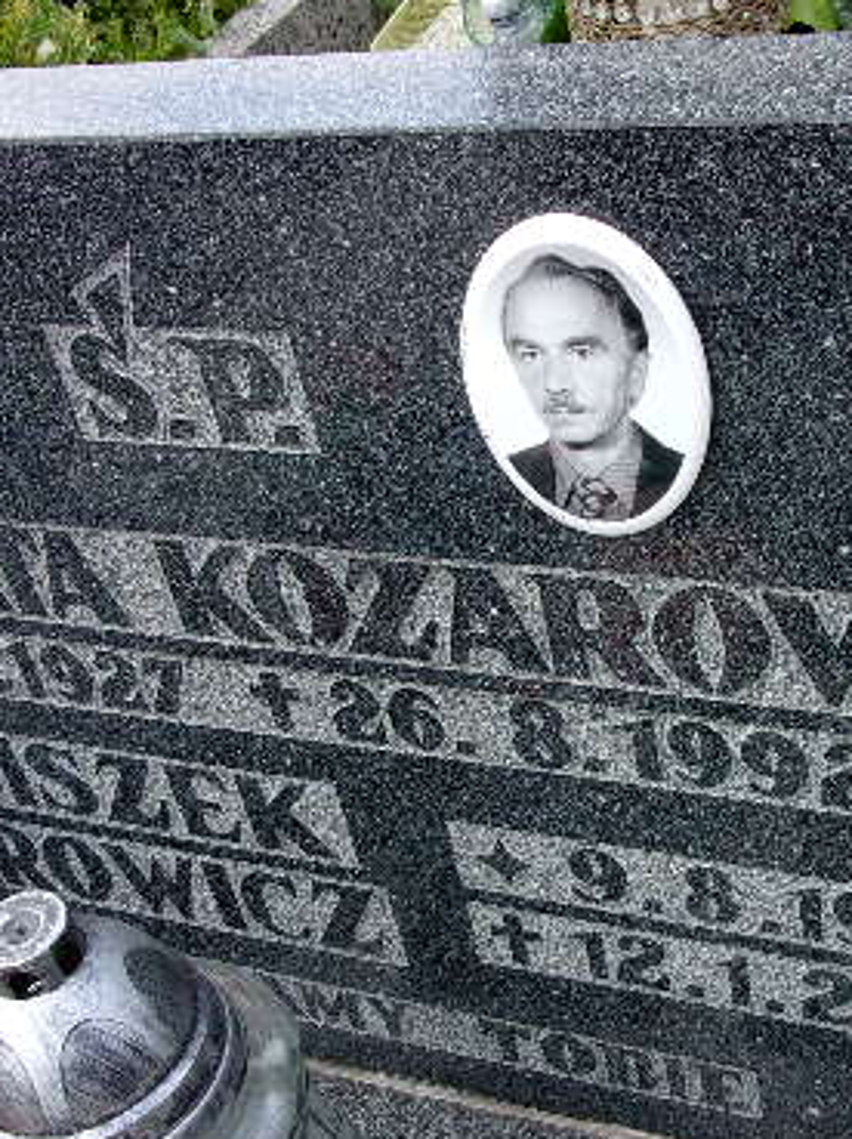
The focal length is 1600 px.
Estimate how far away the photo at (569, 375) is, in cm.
53.6
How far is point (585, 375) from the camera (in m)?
0.531
